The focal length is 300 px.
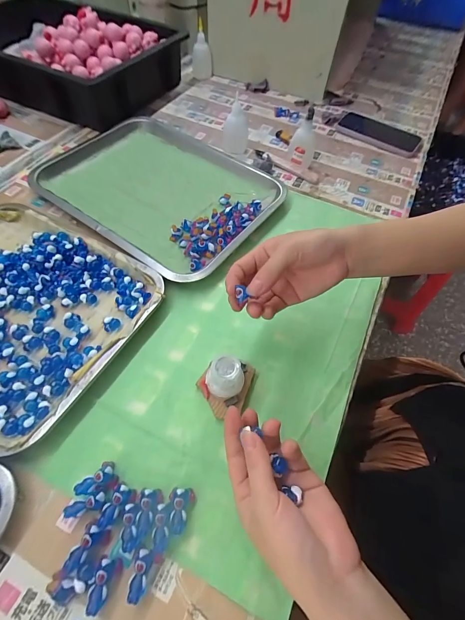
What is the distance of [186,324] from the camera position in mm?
361

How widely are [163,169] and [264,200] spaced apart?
19.1 centimetres

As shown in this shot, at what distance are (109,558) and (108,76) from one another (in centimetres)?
67.6

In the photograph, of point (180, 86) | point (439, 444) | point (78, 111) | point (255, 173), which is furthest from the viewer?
point (180, 86)

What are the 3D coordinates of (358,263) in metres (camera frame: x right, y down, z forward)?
(0.119, -0.044, 0.285)

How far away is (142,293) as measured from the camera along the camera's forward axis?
366 millimetres

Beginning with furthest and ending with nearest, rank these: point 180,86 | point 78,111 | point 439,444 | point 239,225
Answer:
point 180,86, point 78,111, point 239,225, point 439,444

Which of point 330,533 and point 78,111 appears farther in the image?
point 78,111

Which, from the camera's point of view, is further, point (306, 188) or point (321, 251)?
point (306, 188)

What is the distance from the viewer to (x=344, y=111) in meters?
0.669

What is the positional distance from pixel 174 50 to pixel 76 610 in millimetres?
874

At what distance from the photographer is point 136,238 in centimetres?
44.2

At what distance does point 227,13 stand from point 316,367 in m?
0.925

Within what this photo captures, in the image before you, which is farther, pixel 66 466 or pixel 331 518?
pixel 66 466

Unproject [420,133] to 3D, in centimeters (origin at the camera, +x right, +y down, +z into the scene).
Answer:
(39.3, -37.0, 63.1)

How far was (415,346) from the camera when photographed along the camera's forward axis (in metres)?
1.197

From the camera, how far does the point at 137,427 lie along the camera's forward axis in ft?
0.972

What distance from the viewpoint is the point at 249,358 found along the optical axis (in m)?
0.340

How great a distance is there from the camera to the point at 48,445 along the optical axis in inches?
11.22

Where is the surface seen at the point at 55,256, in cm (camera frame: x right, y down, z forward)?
(-22.8, -6.9, 38.7)

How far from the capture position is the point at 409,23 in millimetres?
1004

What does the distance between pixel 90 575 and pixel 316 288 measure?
0.985 ft

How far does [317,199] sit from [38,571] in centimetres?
55.3
